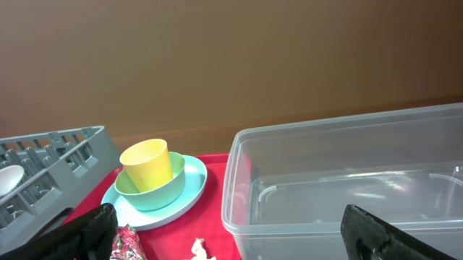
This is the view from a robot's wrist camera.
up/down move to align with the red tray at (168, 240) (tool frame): 19.9 centimeters down.
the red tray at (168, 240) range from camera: 31.7 centimeters.
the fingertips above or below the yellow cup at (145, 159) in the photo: Below.
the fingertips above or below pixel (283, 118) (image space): Below.
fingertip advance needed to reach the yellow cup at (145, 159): 23.2 centimeters.
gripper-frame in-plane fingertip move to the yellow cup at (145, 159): 12.8 centimeters to the left, then 11.8 centimeters down.
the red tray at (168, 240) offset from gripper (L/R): 8.4 centimeters to the left.
